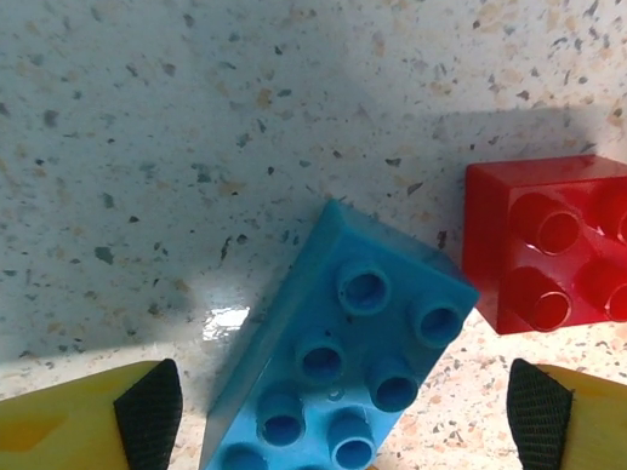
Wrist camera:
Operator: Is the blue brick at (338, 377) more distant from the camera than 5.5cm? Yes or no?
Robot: Yes.
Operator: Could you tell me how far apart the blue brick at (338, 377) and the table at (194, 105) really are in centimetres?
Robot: 5.9cm.
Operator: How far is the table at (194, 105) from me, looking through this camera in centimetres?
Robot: 9.2cm.
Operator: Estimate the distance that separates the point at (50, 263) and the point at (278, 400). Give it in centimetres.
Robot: 5.5cm.
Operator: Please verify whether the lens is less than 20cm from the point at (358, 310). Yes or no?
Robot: Yes.
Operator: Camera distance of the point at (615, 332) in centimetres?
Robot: 12.0cm.
